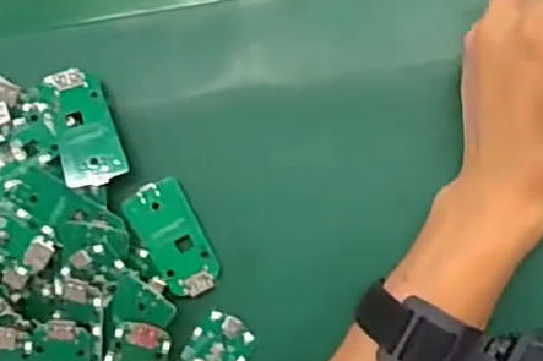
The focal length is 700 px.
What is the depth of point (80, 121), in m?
0.371
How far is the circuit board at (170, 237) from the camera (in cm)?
37.5
